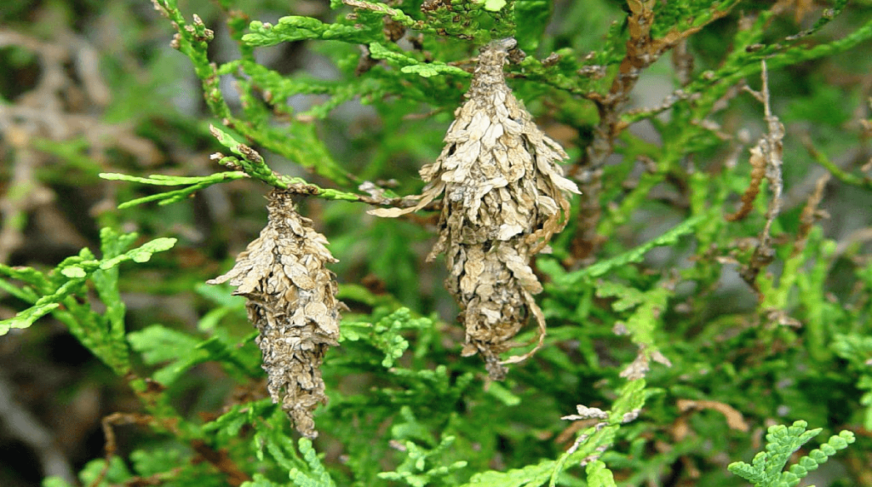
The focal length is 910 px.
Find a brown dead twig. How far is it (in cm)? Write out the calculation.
Pixel: (772, 176)
Edge pixels: (757, 295), (764, 61)
Apparent size = sqrt((764 - 757)^2 + (295 - 61)^2) = 234 px
Physical size ≈ 3.7 cm
Distance from the camera = focal length * physical size / apparent size = 910 * 3.7 / 234 = 14.4 cm
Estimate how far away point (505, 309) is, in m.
0.134
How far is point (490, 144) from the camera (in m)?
0.125
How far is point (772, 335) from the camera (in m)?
0.169
